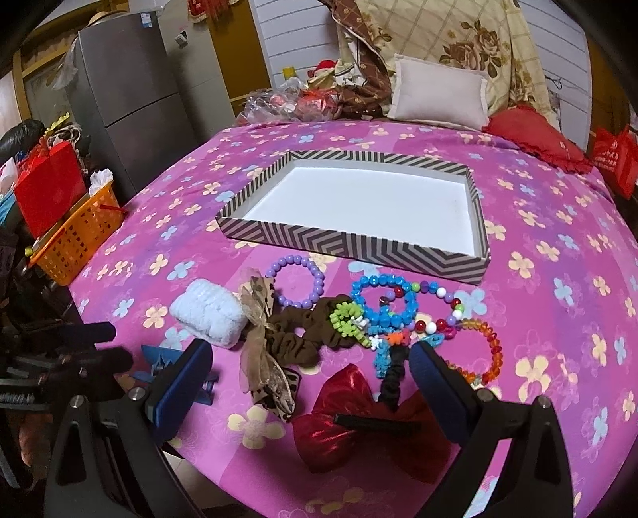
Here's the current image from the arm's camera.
<question>Checking: how far is the shiny red bow at (x=359, y=430) from my camera right now? Use cm. Digits only.</question>
<answer>12.9</answer>
<question>Which has more distance from the camera: point (x=242, y=246) or the shallow striped cardboard tray at (x=359, y=243)?</question>
<answer>point (x=242, y=246)</answer>
<question>What distance is point (x=278, y=469) from the camera at? Use cm. Digits only.</question>
<answer>13.3</answer>
<question>Let me check the distance from the shiny red bow at (x=359, y=430) to the shallow striped cardboard tray at (x=359, y=243). Use cm. Digits only.</question>
<answer>16.8</answer>
<question>Which is closer: point (x=501, y=179), point (x=278, y=448)?</question>
<answer>point (x=278, y=448)</answer>
